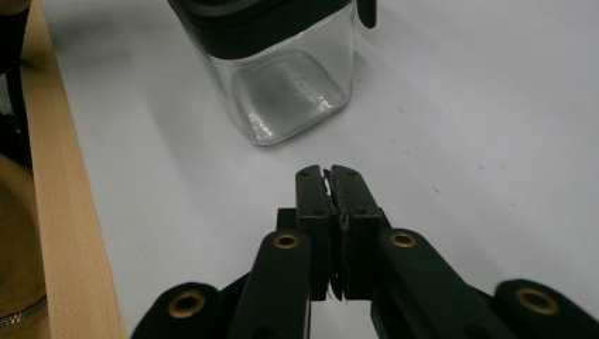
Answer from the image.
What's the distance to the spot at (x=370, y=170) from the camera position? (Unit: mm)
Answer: 165 mm.
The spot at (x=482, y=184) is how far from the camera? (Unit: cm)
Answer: 15.4 cm.
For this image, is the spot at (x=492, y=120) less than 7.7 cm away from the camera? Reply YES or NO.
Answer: NO.
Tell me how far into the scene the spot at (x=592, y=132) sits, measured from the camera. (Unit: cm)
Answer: 16.1 cm.
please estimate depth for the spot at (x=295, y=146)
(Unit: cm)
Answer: 17.9 cm.
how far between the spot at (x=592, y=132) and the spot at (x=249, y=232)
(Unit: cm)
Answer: 18.7 cm.
